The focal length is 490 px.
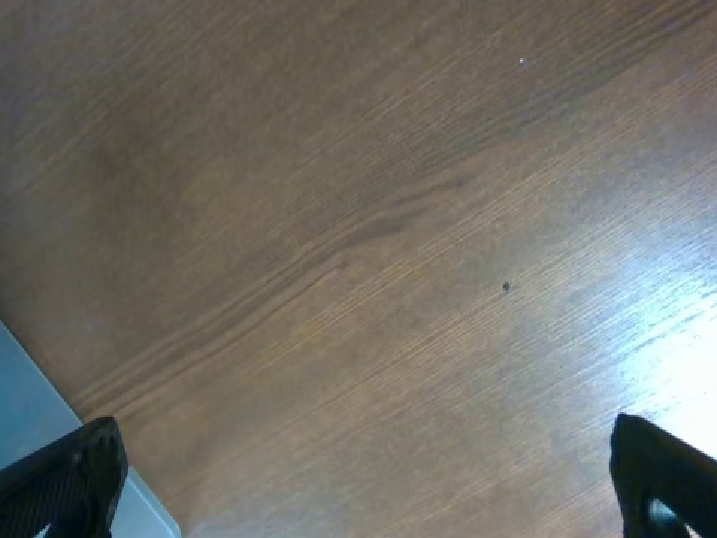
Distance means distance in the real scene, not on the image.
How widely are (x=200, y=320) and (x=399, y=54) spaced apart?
22.4 centimetres

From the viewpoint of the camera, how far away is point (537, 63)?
0.30 m

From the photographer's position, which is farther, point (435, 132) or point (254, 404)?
point (254, 404)

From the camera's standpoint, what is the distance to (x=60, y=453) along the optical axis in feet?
0.25

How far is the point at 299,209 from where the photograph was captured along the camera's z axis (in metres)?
0.33

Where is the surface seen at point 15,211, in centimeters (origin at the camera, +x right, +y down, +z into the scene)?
(-24.9, -4.2, 34.8)

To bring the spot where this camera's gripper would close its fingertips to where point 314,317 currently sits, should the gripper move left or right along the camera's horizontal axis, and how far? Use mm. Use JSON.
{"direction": "left", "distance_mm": 30}

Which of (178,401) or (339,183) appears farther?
(178,401)

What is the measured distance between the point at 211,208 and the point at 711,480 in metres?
0.31

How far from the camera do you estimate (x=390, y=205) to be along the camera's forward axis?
0.32 metres

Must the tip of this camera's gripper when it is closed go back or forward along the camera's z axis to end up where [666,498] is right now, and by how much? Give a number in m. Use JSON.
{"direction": "back", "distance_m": 0.017}

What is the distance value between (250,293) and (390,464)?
15.5cm

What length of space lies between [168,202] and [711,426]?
393mm

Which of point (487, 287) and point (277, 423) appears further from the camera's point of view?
point (277, 423)

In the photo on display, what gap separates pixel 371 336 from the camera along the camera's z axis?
33.1 centimetres

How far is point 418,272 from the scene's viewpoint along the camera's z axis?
1.059 ft

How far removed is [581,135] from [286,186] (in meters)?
0.19

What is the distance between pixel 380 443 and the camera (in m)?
0.34

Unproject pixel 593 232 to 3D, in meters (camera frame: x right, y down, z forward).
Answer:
(0.150, -0.023, 0.308)

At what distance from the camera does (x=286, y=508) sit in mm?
353

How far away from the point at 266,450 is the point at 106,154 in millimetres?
238

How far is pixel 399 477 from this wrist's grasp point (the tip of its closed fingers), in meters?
0.27

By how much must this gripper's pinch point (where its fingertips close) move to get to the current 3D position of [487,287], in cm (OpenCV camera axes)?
(8.5, -2.2, 22.4)

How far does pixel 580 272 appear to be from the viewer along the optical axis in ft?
1.02

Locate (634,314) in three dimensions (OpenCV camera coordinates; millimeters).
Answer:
(178, 29, 311)
